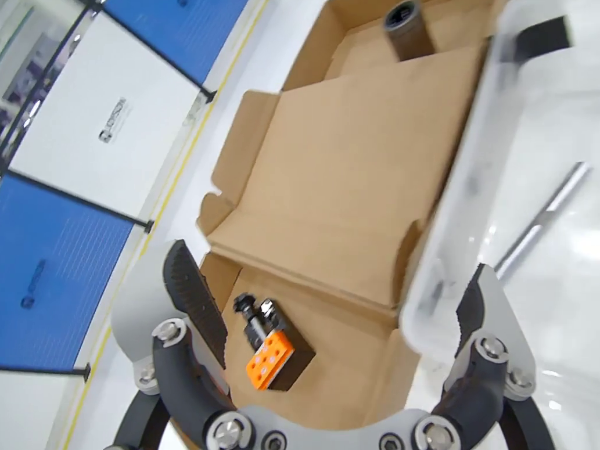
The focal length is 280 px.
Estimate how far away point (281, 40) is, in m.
2.25
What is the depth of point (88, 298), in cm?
222.2
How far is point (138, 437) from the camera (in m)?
0.07
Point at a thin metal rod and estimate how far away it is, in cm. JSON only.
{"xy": [542, 217], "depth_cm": 23.2}
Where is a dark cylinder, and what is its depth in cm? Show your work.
Location: (407, 33)
Edge pixels: (387, 37), (426, 25)
Size in pixels = √((426 − 387)² + (37 − 25)²) = 41 px
Physical size ≈ 4.9 cm
Depth = focal length × physical size / size in pixels = 280 × 4.9 / 41 = 33.5 cm
